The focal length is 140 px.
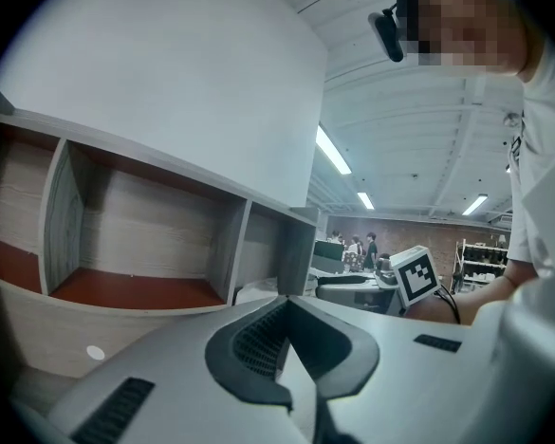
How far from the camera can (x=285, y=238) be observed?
522mm

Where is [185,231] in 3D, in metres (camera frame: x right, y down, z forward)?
(-0.215, 0.021, 0.303)

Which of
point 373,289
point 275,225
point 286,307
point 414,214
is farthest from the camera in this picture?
point 414,214

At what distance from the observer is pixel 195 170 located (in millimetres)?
302

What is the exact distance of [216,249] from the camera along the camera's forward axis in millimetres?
320

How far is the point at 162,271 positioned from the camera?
0.264m

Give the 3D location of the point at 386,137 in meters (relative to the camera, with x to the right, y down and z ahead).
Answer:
(1.600, -1.268, 1.606)

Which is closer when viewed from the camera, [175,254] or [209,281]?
[175,254]

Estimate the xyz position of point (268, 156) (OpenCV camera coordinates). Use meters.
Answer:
(-0.030, -0.223, 0.458)

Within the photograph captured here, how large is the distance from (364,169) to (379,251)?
3012mm

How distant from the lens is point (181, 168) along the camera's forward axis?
185 mm

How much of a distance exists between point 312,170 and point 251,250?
3.186 meters

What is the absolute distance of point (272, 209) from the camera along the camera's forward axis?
319 millimetres

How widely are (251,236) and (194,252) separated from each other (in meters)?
0.170

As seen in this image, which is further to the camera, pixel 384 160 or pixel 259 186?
pixel 384 160

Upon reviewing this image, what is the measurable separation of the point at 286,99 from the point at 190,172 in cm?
55.1

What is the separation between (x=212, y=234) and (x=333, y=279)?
30.3cm

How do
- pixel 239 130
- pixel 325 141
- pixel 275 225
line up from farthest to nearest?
pixel 325 141, pixel 275 225, pixel 239 130

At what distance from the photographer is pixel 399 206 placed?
364.9 cm

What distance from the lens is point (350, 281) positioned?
236 mm

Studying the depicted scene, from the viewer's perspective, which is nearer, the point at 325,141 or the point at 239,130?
the point at 239,130

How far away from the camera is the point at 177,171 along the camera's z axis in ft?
0.593

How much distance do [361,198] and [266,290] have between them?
360.2cm
